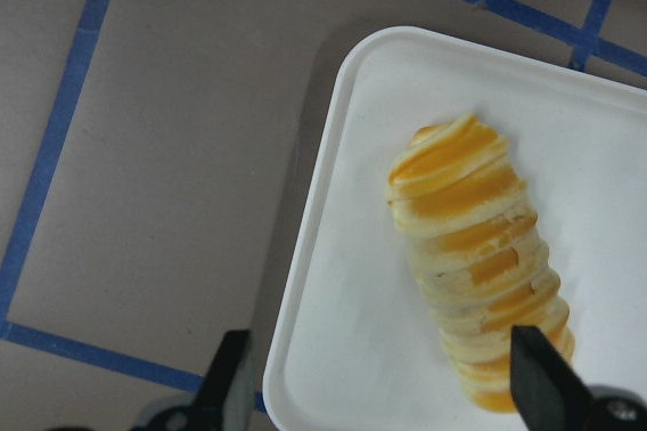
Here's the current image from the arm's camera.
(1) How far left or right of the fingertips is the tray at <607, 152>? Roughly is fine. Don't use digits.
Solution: thirteen centimetres right
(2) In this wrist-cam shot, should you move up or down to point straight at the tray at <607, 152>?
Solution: up
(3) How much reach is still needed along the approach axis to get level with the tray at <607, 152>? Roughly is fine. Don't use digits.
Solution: thirteen centimetres
